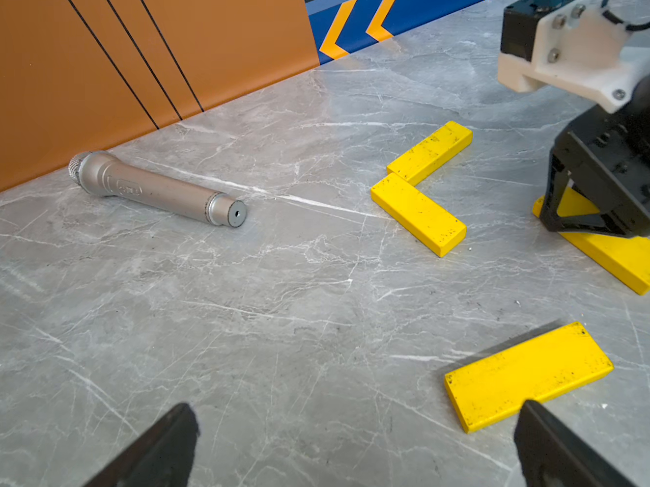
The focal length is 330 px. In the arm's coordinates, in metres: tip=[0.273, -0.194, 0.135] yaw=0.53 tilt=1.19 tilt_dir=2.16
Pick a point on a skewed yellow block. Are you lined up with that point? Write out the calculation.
Skewed yellow block: pixel (638, 260)
Spot straight below the gripper: (389, 477)
Offset right in the picture: about 0.178 m
Offset up in the picture: about 0.109 m
Picture right, in the arm's axes = (cos(yaw), sin(yaw)) = (cos(0.53), sin(0.53)) = (0.863, 0.506)
Picture up, in the arm's axes = (-sin(yaw), cos(yaw)) = (-0.506, 0.863)
Move = offset right * picture right + offset up * picture up = 0.178 * (0.863, 0.506) + 0.109 * (-0.506, 0.863) = (0.098, 0.184) m
New position = tip + move = (0.273, -0.194) + (0.098, 0.184) = (0.371, -0.010) m
Length of the move = sqrt(0.098^2 + 0.184^2) = 0.208 m
Lined up (within 0.02 m)? 0.208 >= 0.02, so no
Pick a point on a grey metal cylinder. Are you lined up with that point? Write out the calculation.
Grey metal cylinder: pixel (100, 173)
Spot straight below the gripper: (389, 477)
Offset right in the picture: about -0.299 m
Offset up in the picture: about 0.260 m
Picture right, in the arm's axes = (cos(yaw), sin(yaw)) = (cos(0.53), sin(0.53)) = (0.863, 0.506)
Picture up, in the arm's axes = (-sin(yaw), cos(yaw)) = (-0.506, 0.863)
Move = offset right * picture right + offset up * picture up = -0.299 * (0.863, 0.506) + 0.260 * (-0.506, 0.863) = (-0.390, 0.073) m
New position = tip + move = (0.273, -0.194) + (-0.390, 0.073) = (-0.117, -0.121) m
Length of the move = sqrt((-0.390)^2 + 0.073^2) = 0.397 m
Lined up (within 0.02 m)? 0.397 >= 0.02, so no
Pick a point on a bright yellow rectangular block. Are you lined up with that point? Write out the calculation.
Bright yellow rectangular block: pixel (451, 138)
Spot straight below the gripper: (389, 477)
Offset right in the picture: about 0.079 m
Offset up in the picture: about 0.257 m
Picture right, in the arm's axes = (cos(yaw), sin(yaw)) = (cos(0.53), sin(0.53)) = (0.863, 0.506)
Picture up, in the arm's axes = (-sin(yaw), cos(yaw)) = (-0.506, 0.863)
Move = offset right * picture right + offset up * picture up = 0.079 * (0.863, 0.506) + 0.257 * (-0.506, 0.863) = (-0.062, 0.262) m
New position = tip + move = (0.273, -0.194) + (-0.062, 0.262) = (0.211, 0.068) m
Length of the move = sqrt((-0.062)^2 + 0.262^2) = 0.269 m
Lined up (within 0.02 m)? 0.269 >= 0.02, so no
